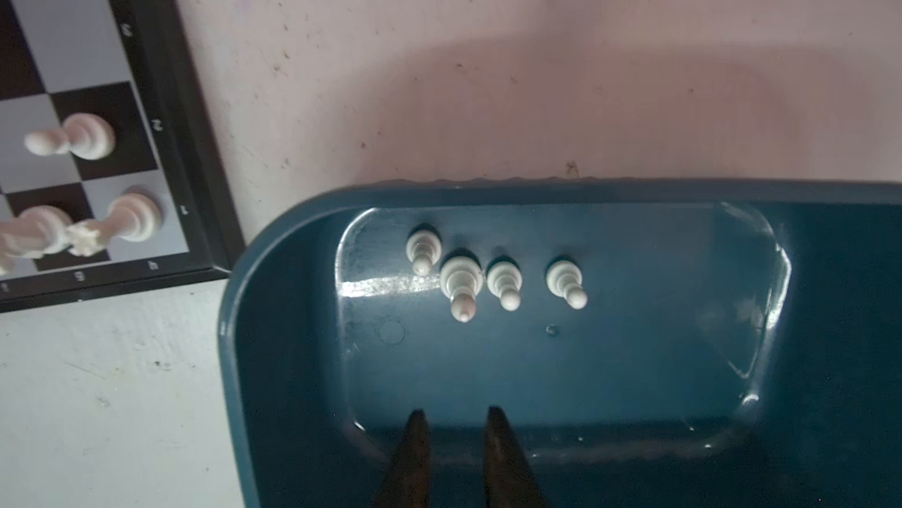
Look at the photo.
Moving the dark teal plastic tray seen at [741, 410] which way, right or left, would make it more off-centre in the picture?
right
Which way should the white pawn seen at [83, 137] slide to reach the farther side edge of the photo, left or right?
right
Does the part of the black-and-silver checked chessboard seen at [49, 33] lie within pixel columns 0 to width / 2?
yes
